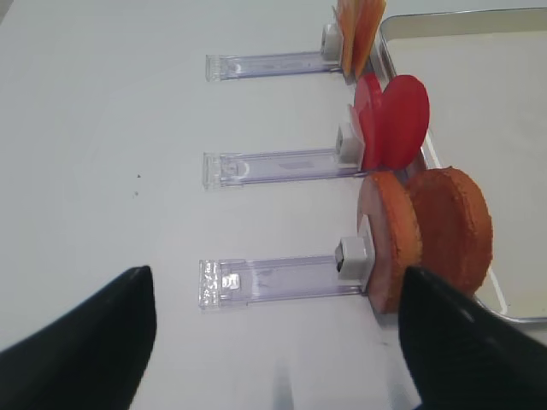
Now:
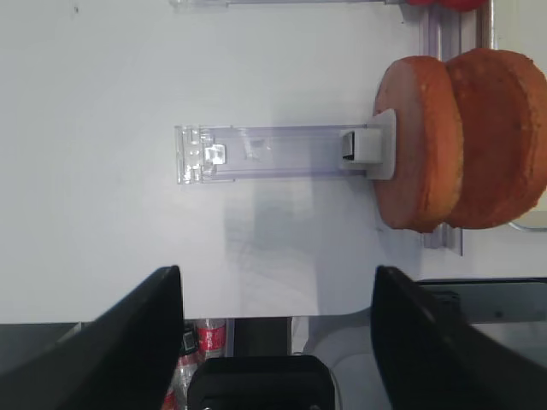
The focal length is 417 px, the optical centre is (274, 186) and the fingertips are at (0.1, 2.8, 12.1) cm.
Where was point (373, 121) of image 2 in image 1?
[357, 235]
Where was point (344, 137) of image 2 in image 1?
[335, 251]
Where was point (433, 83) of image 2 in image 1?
[388, 186]
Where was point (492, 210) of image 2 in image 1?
[460, 269]
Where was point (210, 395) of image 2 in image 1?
out of view
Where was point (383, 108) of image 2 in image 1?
[360, 218]
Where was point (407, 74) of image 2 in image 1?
[370, 186]
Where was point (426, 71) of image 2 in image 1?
[382, 179]
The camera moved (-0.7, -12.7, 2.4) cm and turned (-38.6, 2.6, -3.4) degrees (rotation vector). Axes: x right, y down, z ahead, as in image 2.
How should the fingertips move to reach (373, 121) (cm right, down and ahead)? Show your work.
In image 1: (357, 235)
Lens distortion: small
With the camera's turn undone = (357, 235) rotated by (38.6, -2.6, 3.4) degrees = (355, -67)
Parallax in y = -67 - 121 = -188 px
Pixels from centre = -67 - 186 = -253 px
Depth = (focal length · move down - pixels from centre · move ahead) / parallax = (417 · (-12.7) - (-253) · 2.4) / (-188) = (-5295.9 - (-607.2)) / (-188) = -4688.7 / (-188) = 24.9 cm
Right of the camera = (x - centre x) · depth / focal length = (373 - 274) · 24.9 / 417 = 5.9 cm
Down from the camera = (y - centre y) · depth / focal length = (121 - 186) · 24.9 / 417 = -3.9 cm
From the fingertips = (right, down, depth) - fingertips = (5.9, -3.9, 24.9) - (0.1, 2.8, 12.1) = (5.8, -6.7, 12.8) cm
Is that point where the fingertips would close? no
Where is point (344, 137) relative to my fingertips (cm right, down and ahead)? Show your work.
In image 1: (335, 251)
Lens distortion: small
With the camera's turn undone = (335, 251) rotated by (38.6, -2.6, 3.4) degrees = (327, -48)
Parallax in y = -48 - 137 = -185 px
Pixels from centre = -48 - 186 = -234 px
Depth = (focal length · move down - pixels from centre · move ahead) / parallax = (417 · (-12.7) - (-234) · 2.4) / (-185) = (-5295.9 - (-561.6)) / (-185) = -4734.3 / (-185) = 25.6 cm
Right of the camera = (x - centre x) · depth / focal length = (344 - 274) · 25.6 / 417 = 4.3 cm
Down from the camera = (y - centre y) · depth / focal length = (137 - 186) · 25.6 / 417 = -3.0 cm
From the fingertips = (right, down, depth) - fingertips = (4.3, -3.0, 25.6) - (0.1, 2.8, 12.1) = (4.2, -5.8, 13.5) cm
Is that point where the fingertips would close? no
